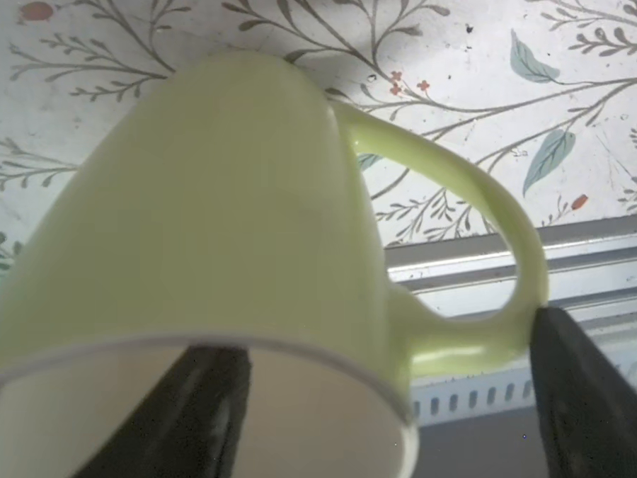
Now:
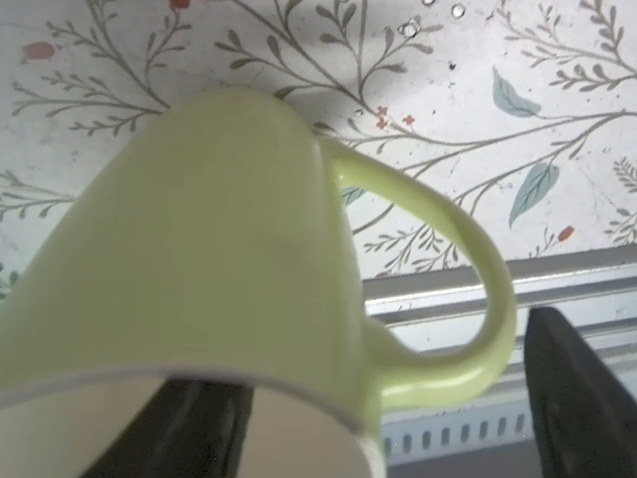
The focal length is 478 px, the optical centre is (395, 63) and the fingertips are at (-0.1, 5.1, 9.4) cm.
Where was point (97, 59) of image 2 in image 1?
[98, 20]
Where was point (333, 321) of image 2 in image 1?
[357, 288]
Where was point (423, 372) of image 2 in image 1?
[454, 338]
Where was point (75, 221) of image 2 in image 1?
[82, 188]
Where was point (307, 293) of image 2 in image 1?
[328, 260]
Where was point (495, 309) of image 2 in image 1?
[526, 275]
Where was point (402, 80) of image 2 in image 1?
[417, 43]
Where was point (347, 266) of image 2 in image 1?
[368, 233]
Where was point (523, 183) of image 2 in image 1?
[538, 150]
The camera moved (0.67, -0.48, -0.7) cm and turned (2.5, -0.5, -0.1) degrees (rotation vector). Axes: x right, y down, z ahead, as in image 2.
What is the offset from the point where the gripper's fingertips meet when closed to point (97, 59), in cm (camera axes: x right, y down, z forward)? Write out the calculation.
In image 1: (98, 20)
Lens distortion: small, but non-square pixels can throw off triangulation
Depth by eye ≈ 15.6 cm
Right of the camera = (x − centre x) × depth ÷ focal length = (97 − 395) × 15.6 ÷ 478 = -9.7 cm
Down from the camera = (y − centre y) × depth ÷ focal length = (59 − 63) × 15.6 ÷ 478 = -0.1 cm
From the fingertips = (right, down, depth) − fingertips = (-9.7, -0.1, 15.6) − (-0.1, 5.1, 9.4) = (-9.6, -5.2, 6.2) cm
Between the fingers? no
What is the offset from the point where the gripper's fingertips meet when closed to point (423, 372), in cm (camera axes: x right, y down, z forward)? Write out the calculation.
In image 1: (454, 338)
Lens distortion: small
Corrected for the turn = (454, 338) rotated by (-2.5, 0.5, 0.1) degrees = (459, 367)
Disparity in x = 459 − 423 = 36 px
Pixels from centre = 459 − 395 = 64 px
Depth = (focal length × move right − pixels from centre × move ahead) ÷ disparity = (478 × 0.67 − 64 × (-0.7)) ÷ 36 = (320.26 − (-44.8)) ÷ 36 = 365.06 ÷ 36 = 10.1 cm
Right of the camera ≈ 0.6 cm
Down from the camera ≈ 6.1 cm
From the fingertips = (right, down, depth) − fingertips = (0.6, 6.1, 10.1) − (-0.1, 5.1, 9.4) = (0.7, 1.0, 0.7) cm
Between the fingers? maybe
